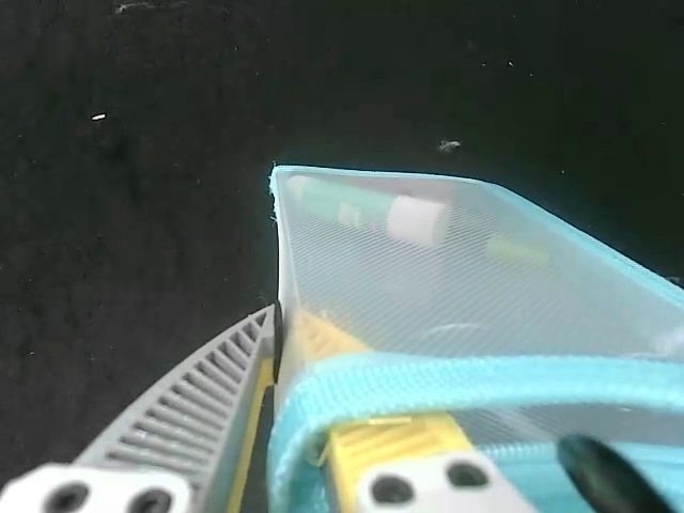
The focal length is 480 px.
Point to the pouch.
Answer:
(449, 289)

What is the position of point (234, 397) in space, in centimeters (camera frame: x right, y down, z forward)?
(-2.0, 3.1, 10.1)

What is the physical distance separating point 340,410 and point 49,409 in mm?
271

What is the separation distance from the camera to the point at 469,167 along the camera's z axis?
292 mm

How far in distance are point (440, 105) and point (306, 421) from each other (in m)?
0.24

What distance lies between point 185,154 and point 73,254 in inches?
3.53

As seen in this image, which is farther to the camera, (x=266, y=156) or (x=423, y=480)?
(x=266, y=156)

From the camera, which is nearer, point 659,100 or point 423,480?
point 423,480

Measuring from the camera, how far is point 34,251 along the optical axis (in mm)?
290

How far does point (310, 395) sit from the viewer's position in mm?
95

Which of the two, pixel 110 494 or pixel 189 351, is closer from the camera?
pixel 110 494

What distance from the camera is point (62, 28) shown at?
288 mm

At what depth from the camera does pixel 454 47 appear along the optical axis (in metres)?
0.29

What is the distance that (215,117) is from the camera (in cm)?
28.9

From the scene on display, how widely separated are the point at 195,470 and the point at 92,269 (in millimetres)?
241

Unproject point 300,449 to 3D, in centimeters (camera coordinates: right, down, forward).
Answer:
(-0.5, 3.8, 9.1)

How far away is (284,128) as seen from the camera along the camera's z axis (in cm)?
29.0

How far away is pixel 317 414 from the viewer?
92 millimetres
